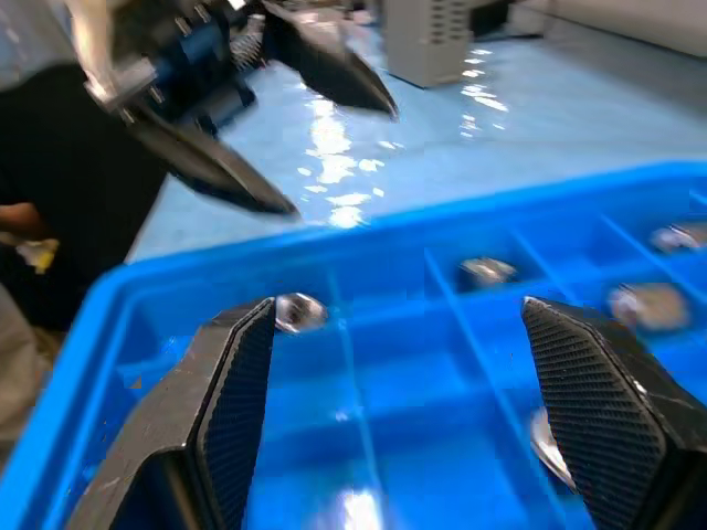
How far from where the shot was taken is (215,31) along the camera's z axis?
0.17 m

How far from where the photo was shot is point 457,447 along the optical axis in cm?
17.3

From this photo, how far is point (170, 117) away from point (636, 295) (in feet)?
0.73

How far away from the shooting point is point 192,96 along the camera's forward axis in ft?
0.59

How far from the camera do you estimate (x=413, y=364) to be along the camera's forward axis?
207 mm

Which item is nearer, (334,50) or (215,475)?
(215,475)

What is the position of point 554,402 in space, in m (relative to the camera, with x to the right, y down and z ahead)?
(0.043, 0.028, 0.089)

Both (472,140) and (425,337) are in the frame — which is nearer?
(425,337)

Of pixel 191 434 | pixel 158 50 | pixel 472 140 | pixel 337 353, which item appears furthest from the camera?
pixel 472 140

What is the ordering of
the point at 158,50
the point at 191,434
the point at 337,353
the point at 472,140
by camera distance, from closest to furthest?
the point at 191,434, the point at 158,50, the point at 337,353, the point at 472,140

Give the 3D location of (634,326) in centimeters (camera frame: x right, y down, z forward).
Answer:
(13.6, 2.9, 20.0)

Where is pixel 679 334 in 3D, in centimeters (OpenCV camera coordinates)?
(15.3, 3.2, 19.4)

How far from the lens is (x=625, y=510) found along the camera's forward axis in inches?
2.59

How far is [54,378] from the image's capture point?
0.559ft

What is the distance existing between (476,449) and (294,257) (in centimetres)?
12.4

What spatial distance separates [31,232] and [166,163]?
3.062 feet

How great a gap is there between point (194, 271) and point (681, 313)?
233 mm

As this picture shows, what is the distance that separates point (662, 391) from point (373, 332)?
139 millimetres

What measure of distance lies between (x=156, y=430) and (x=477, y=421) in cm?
14.3

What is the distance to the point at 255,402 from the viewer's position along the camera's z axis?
84mm

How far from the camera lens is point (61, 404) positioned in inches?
6.27

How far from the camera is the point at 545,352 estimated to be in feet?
0.31

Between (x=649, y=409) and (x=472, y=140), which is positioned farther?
(x=472, y=140)
